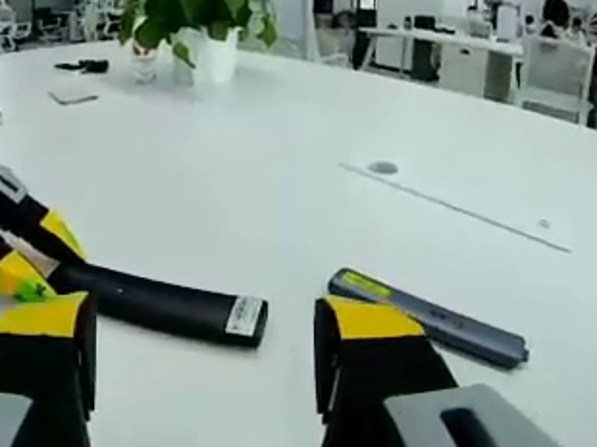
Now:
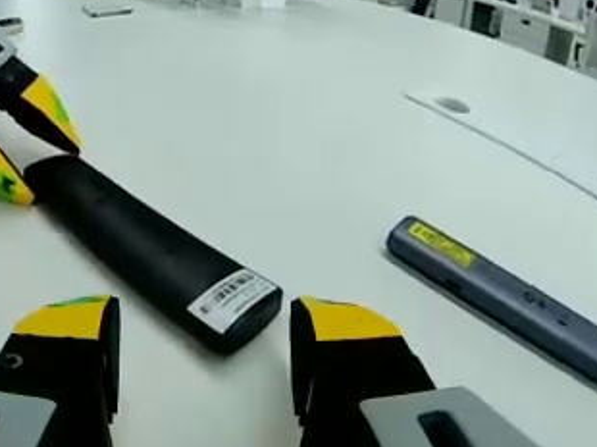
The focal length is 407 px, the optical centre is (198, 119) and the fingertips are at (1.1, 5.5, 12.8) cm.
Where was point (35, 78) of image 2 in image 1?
[47, 211]
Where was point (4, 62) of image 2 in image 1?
[21, 200]
